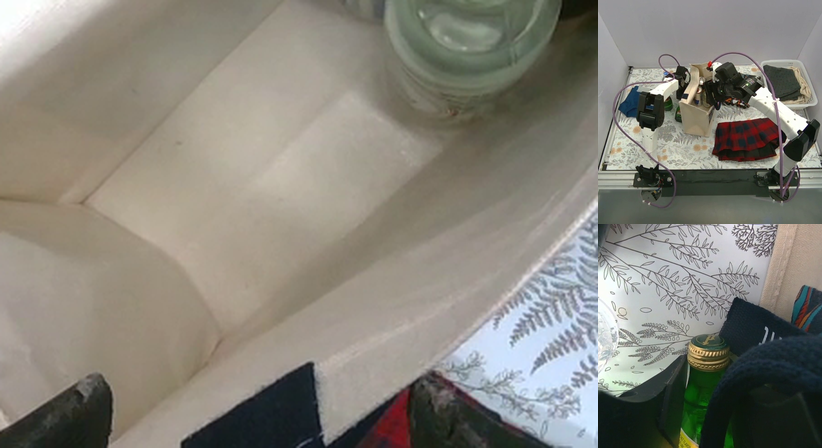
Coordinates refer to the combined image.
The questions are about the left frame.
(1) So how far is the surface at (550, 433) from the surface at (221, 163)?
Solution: 22.9 cm
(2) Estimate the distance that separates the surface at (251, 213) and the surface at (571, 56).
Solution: 17.8 cm
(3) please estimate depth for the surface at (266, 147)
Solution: 39.5 cm
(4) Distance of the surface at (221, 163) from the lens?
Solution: 39.8 cm
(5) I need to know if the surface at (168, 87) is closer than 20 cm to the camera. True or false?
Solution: false
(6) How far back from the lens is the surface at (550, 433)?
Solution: 37.5 cm
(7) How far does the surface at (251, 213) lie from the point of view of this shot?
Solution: 39.5 cm
